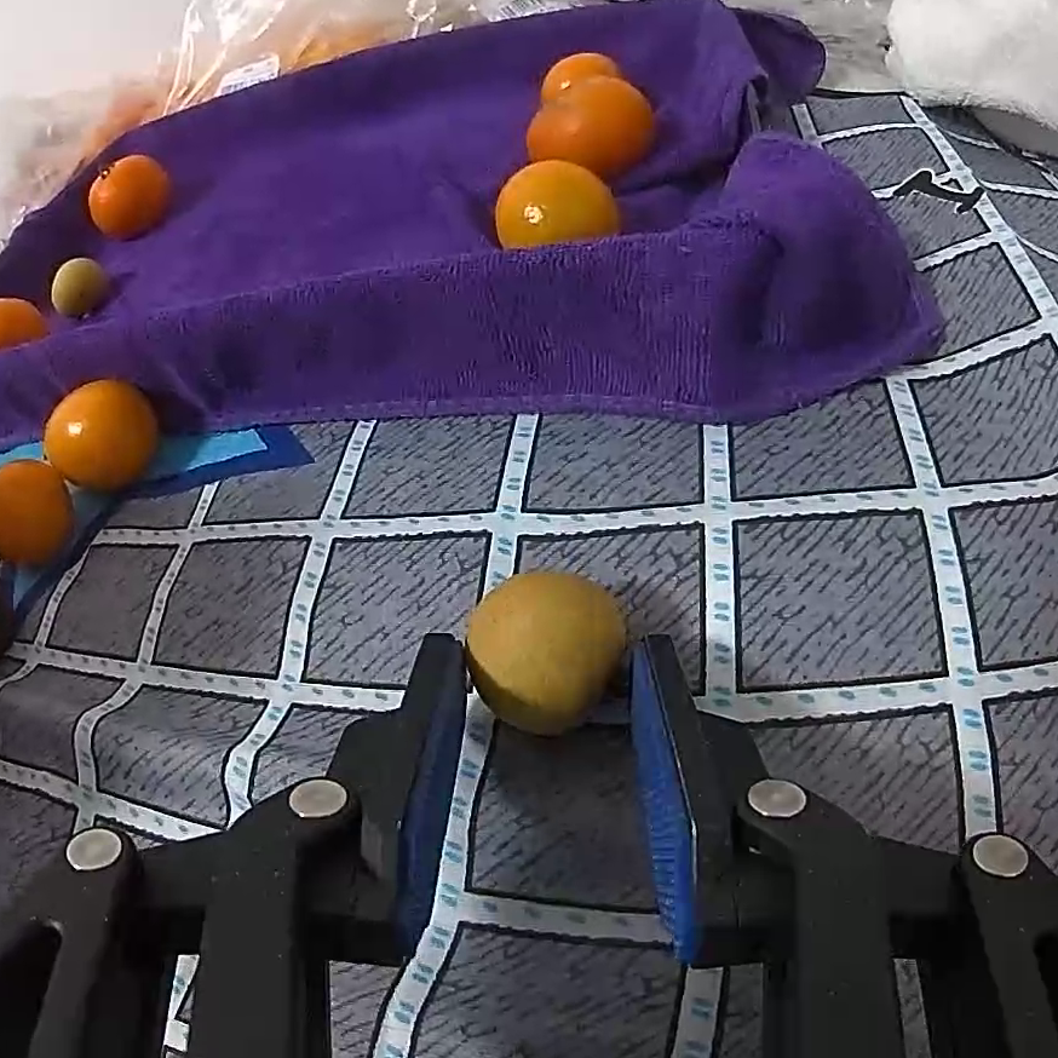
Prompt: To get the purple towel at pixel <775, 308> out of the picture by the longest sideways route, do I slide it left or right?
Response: left

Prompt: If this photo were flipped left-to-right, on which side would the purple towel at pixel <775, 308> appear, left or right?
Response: left

